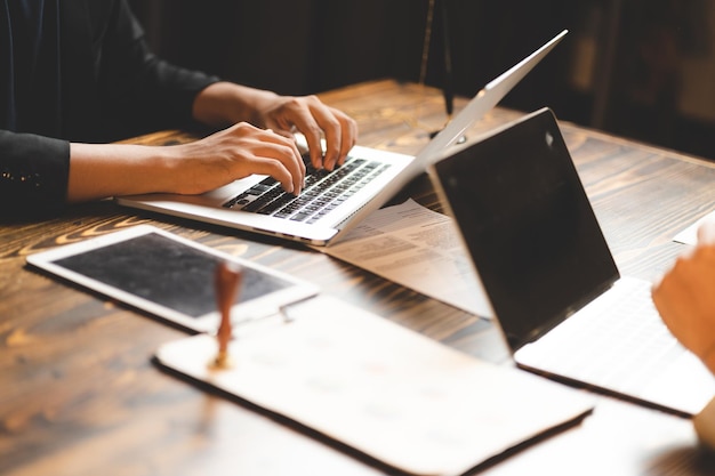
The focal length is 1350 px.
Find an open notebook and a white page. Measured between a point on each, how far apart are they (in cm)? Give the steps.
Open notebook: at (332, 188), depth ≈ 131.0 cm
White page: at (416, 255), depth ≈ 118.0 cm
Difference across the image ≈ 9.8 cm
Depth difference = 131.0 − 118.0 = 13.0 cm
Distance = √(difference across the image² + depth difference²) = √(9.8² + 13.0²) = 16.3 cm
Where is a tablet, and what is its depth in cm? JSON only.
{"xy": [169, 277], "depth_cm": 107.8}
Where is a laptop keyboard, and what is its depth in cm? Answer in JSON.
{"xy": [312, 192], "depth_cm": 129.5}
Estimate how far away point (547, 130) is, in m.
1.13
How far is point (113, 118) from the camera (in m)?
1.70
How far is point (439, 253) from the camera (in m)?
1.19
